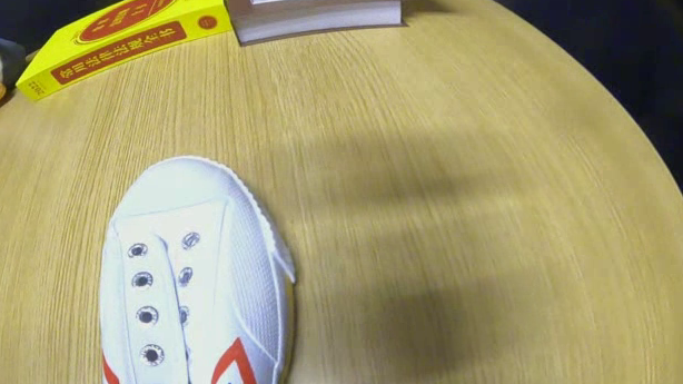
Query: Please tell me the depth of the table @ (463, 217) as seen from the camera. In m, please. Number only.
Result: 0.184
Query: how far is the yellow book @ (129, 33) from the surface at (50, 176) in real life
In m, please. Number only.
Result: 0.199
Query: Which one's nearer, the yellow book @ (129, 33) or the white shoe @ (196, 295)?
Result: white shoe
